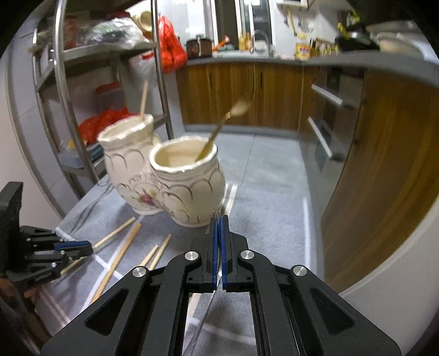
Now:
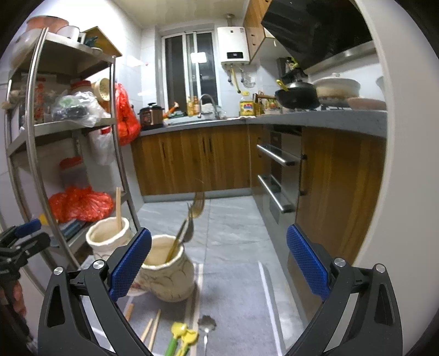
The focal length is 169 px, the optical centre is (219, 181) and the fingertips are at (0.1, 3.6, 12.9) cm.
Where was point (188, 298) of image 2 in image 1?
[209, 225]
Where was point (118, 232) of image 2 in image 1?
[136, 126]
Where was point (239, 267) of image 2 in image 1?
[280, 197]
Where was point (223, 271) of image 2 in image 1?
[260, 198]
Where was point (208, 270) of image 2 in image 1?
[242, 194]
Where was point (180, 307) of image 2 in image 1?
[197, 234]
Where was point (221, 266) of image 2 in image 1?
[258, 192]
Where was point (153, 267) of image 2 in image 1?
[169, 169]
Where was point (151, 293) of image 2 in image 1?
[165, 212]
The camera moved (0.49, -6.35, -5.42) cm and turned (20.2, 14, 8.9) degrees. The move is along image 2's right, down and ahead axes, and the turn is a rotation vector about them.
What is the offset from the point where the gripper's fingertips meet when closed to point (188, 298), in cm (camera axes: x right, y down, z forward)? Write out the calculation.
Match in image 1: (209, 225)
Lens distortion: too large to triangulate
Depth ≈ 23.6 cm
Right of the camera ≈ -5.4 cm
Down from the camera ≈ 20.3 cm
From the fingertips = (right, down, depth) - fingertips = (-5.4, 20.3, 23.6) - (0.1, 3.6, 12.9) = (-5.5, 16.7, 10.7) cm
Between the fingers? no
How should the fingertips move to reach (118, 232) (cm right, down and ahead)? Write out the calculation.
Match in image 1: (136, 126)
Lens distortion: too large to triangulate
Depth ≈ 24.4 cm
Right of the camera ≈ -17.5 cm
Down from the camera ≈ 8.8 cm
From the fingertips = (right, down, depth) - fingertips = (-17.5, 8.8, 24.4) - (0.1, 3.6, 12.9) = (-17.6, 5.2, 11.5) cm
Between the fingers? no
